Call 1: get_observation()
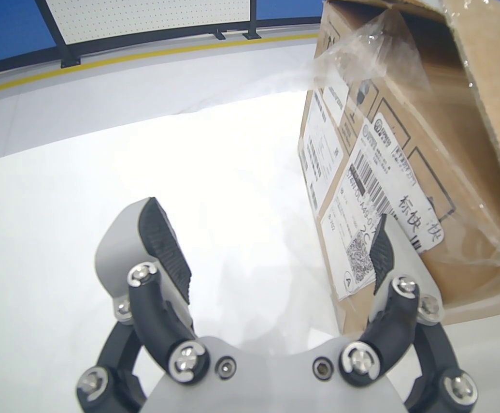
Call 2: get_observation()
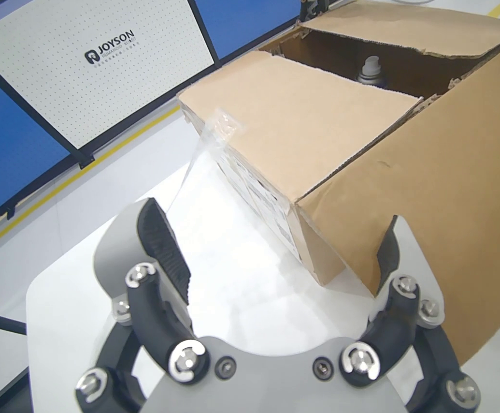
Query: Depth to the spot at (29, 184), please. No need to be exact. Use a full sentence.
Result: The z-distance from the camera to the spot at (29, 184) is 1.93 meters.
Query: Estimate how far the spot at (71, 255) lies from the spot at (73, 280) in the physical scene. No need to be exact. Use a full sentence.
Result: Between the spot at (73, 280) and the spot at (71, 255), the distance is 0.06 meters.
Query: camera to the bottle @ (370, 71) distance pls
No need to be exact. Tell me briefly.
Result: The bottle @ (370, 71) sits 0.27 meters from the camera.
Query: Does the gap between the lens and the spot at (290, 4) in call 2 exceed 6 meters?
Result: No.
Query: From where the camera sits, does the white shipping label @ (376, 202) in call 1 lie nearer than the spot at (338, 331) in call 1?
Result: Yes.
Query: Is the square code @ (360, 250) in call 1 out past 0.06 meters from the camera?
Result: Yes.
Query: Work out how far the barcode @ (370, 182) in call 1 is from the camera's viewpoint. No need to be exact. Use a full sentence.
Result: Seen from the camera, the barcode @ (370, 182) in call 1 lies at a depth of 0.13 meters.
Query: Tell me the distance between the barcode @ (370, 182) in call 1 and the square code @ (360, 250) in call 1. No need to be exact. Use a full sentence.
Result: The segment joining the barcode @ (370, 182) in call 1 and the square code @ (360, 250) in call 1 has a length of 0.05 meters.
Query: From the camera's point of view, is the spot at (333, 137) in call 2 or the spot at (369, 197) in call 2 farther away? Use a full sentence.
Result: Looking at the spot at (369, 197) in call 2 and the spot at (333, 137) in call 2, the one further back is the spot at (333, 137) in call 2.
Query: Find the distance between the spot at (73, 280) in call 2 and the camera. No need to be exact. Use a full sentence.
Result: The camera sees the spot at (73, 280) in call 2 at a depth of 0.39 meters.
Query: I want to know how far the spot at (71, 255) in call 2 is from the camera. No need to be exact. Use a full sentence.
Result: The spot at (71, 255) in call 2 lies at roughly 0.43 meters from the camera.
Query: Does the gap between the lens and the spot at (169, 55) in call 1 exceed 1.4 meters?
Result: Yes.
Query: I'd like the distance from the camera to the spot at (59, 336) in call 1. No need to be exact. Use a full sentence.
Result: Measured from the camera, the spot at (59, 336) in call 1 is 0.19 meters away.
